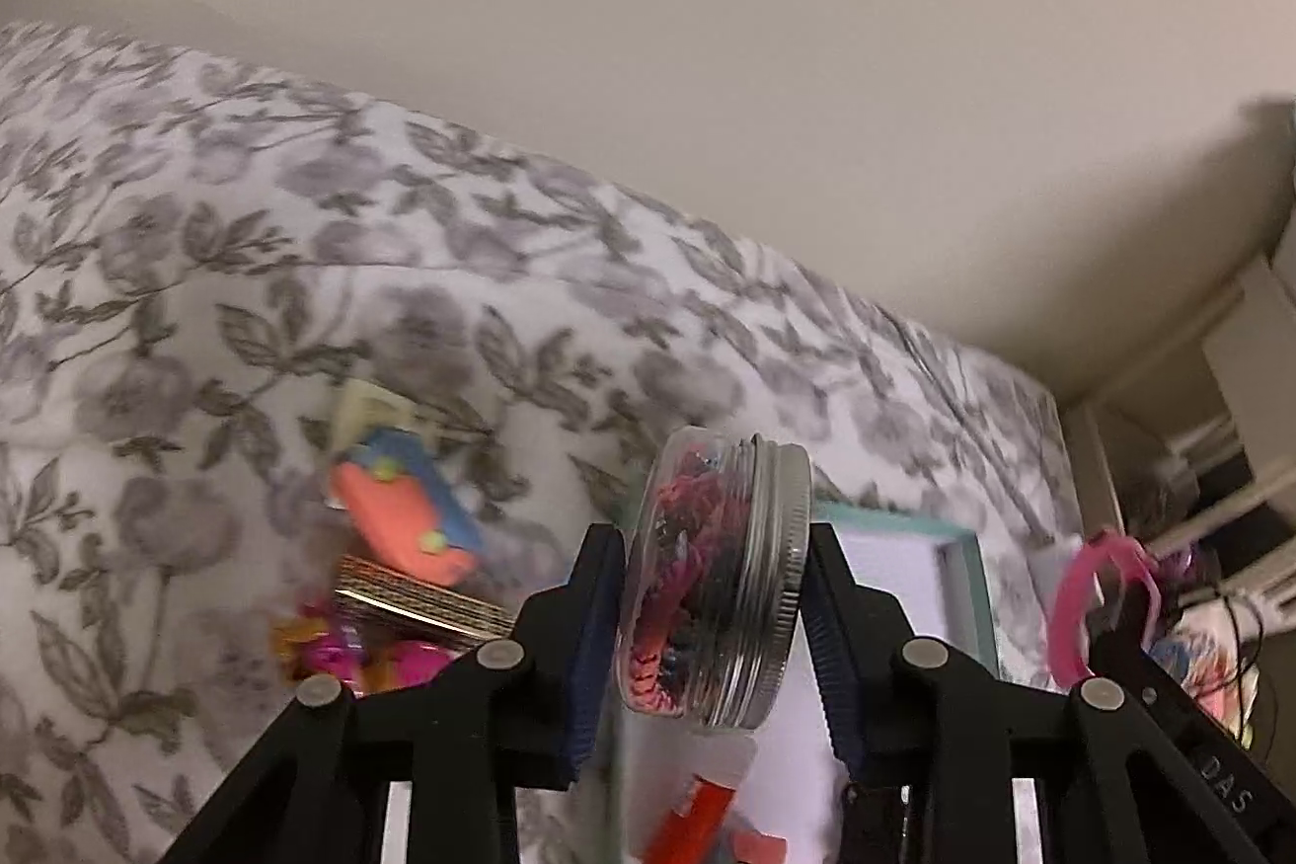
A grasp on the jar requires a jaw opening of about 3 cm.
